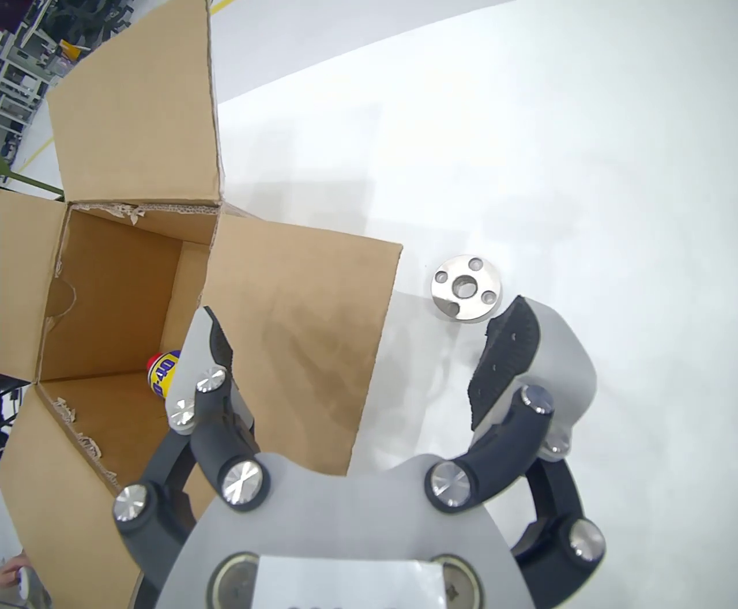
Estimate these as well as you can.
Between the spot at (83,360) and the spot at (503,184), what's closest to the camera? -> the spot at (503,184)
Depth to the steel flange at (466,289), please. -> 248 mm
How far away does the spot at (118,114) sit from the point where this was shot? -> 211 mm
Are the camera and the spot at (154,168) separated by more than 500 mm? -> no
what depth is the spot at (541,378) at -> 76 mm
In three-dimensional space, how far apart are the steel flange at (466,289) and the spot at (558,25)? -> 268 mm
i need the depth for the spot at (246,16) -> 1614 mm
